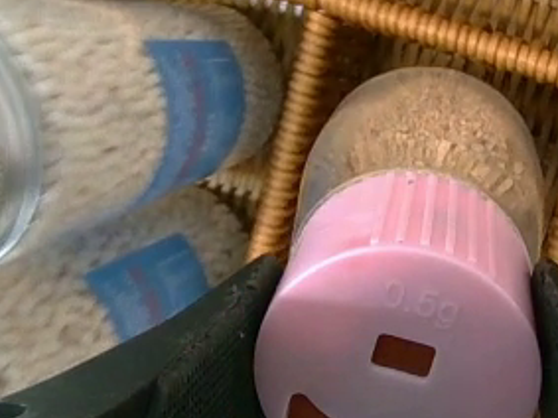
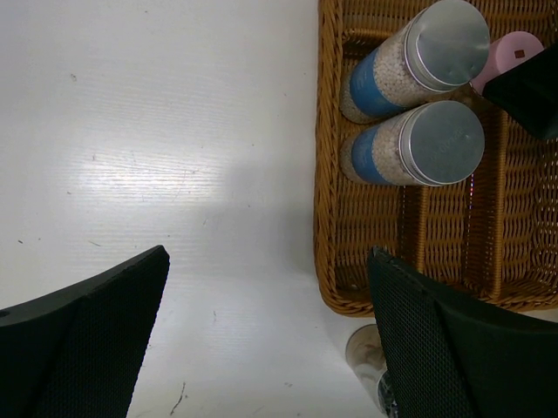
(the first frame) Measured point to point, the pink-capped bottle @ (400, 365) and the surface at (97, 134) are 88 mm apart.
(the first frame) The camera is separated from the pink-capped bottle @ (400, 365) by 120 mm.
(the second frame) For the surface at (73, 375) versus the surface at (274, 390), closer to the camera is the surface at (73, 375).
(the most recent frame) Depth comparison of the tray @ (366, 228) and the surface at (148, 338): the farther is the tray @ (366, 228).
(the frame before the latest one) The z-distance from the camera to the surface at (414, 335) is 118 mm.
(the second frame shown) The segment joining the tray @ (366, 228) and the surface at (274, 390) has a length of 215 mm.
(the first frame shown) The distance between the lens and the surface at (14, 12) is 166 mm.
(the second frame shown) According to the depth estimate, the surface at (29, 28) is 330 mm from the camera.
